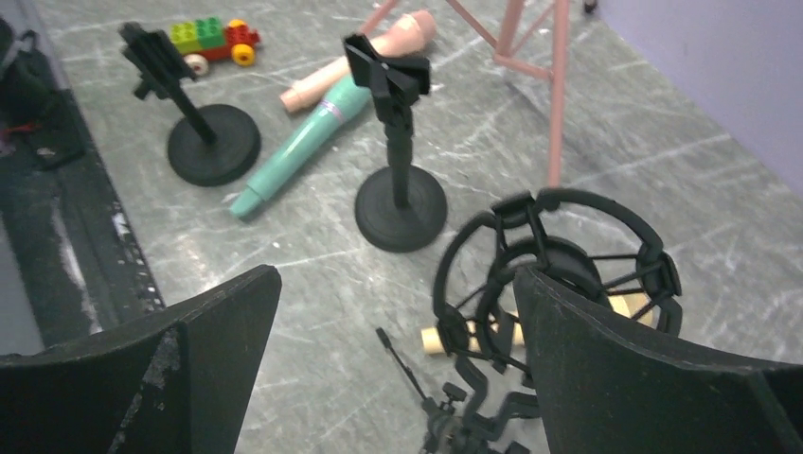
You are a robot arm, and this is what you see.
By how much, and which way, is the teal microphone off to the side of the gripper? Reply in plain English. The left-right offset of the teal microphone with respect to the end effector is 0.072 meters left.
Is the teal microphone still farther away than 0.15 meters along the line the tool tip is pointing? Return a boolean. true
